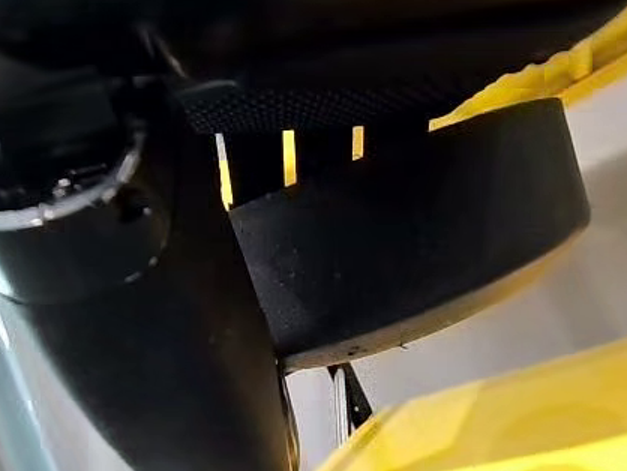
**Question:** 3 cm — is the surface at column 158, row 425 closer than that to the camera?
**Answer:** no

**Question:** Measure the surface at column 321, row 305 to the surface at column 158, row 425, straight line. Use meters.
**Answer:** approx. 0.036 m

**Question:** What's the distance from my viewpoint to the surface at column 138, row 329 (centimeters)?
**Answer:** approx. 6.1 cm

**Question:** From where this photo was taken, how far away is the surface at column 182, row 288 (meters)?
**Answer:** approx. 0.062 m

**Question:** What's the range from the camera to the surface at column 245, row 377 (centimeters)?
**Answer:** approx. 7.4 cm

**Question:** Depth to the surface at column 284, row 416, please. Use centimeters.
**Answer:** approx. 8.7 cm

